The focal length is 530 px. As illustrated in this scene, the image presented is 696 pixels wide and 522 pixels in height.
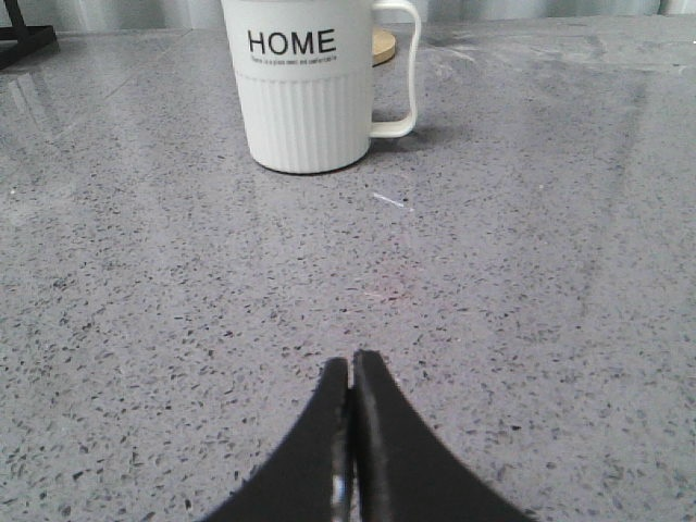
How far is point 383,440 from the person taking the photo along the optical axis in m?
0.079

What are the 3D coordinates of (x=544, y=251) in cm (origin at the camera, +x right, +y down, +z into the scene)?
(9.1, 0.2, 24.5)

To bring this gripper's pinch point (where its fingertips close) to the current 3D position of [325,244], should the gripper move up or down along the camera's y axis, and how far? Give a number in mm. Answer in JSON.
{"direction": "up", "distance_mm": 34}

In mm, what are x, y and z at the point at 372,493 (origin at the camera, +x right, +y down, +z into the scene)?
(4, 33, 73)

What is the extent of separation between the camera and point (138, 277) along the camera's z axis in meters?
0.237

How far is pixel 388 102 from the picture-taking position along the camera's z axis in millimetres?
416

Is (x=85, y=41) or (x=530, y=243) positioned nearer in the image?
(x=530, y=243)

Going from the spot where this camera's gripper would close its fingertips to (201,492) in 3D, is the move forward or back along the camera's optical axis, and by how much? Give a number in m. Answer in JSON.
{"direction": "forward", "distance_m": 0.037}

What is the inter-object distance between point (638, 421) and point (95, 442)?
0.169 m

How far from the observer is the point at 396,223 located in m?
0.269

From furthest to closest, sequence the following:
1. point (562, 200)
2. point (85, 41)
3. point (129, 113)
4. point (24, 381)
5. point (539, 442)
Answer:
point (85, 41)
point (129, 113)
point (562, 200)
point (24, 381)
point (539, 442)

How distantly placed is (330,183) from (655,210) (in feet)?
0.556

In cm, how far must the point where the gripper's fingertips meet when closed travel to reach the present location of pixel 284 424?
6.3

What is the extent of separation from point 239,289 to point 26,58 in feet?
1.559

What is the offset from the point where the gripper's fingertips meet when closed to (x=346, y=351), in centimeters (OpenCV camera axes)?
(-0.2, 0.6, 8.0)

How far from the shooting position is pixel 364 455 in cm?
8.8

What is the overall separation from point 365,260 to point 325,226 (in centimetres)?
3.6

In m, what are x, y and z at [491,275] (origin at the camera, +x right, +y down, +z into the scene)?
(0.063, 0.012, 0.231)

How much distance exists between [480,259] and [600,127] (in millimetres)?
183

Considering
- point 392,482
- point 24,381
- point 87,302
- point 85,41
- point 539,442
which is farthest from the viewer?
point 85,41

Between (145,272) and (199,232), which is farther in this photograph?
(199,232)

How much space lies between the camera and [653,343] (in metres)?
0.196

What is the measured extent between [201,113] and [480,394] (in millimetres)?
313

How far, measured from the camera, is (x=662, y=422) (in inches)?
6.61

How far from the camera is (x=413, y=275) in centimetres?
23.3

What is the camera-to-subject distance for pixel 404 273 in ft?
0.767

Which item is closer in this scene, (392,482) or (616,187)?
(392,482)
